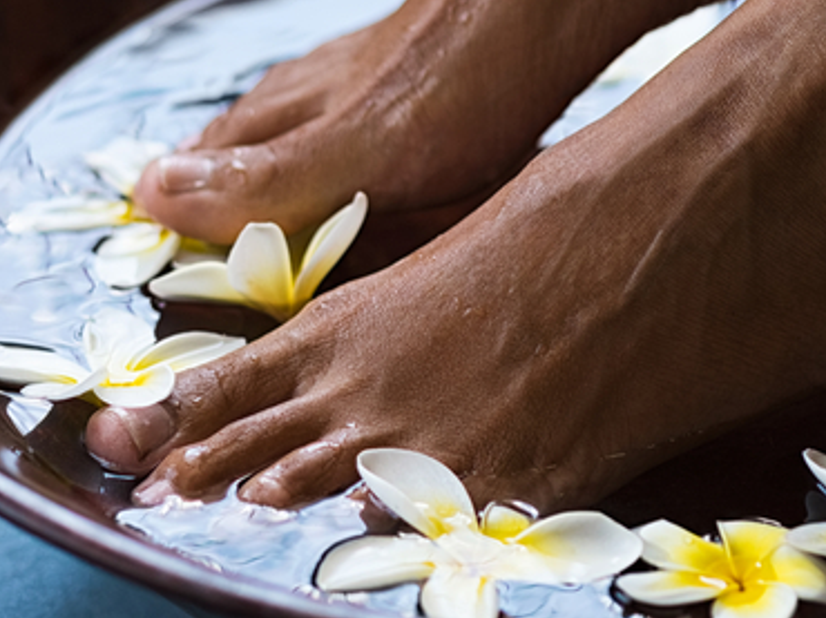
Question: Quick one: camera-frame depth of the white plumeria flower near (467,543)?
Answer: Roughly 22.0 in

